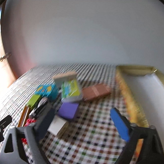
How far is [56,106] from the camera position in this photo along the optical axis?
241 millimetres

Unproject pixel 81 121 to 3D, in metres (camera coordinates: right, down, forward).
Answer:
(-0.002, 0.100, 0.183)

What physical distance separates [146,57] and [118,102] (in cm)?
37.9

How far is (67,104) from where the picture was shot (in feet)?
0.693

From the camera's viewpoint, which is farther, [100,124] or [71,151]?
[100,124]

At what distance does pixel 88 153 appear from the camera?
110mm

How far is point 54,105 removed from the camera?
0.795 feet

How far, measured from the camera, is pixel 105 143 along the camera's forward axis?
0.405 feet

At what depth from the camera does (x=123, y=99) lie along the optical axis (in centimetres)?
21.5

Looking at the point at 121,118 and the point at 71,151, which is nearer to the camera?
the point at 121,118

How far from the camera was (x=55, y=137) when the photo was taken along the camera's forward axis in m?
0.150

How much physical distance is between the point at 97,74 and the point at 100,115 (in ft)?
0.719

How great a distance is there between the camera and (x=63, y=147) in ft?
0.421

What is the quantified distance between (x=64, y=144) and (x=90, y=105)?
0.430 feet

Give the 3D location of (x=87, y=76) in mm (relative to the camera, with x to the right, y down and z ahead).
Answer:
(25, -25, 365)

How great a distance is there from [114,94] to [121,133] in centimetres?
18.7

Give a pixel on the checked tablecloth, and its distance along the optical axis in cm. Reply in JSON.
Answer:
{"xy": [94, 142], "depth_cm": 13.0}

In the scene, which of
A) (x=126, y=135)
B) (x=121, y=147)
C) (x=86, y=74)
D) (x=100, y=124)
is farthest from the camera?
(x=86, y=74)
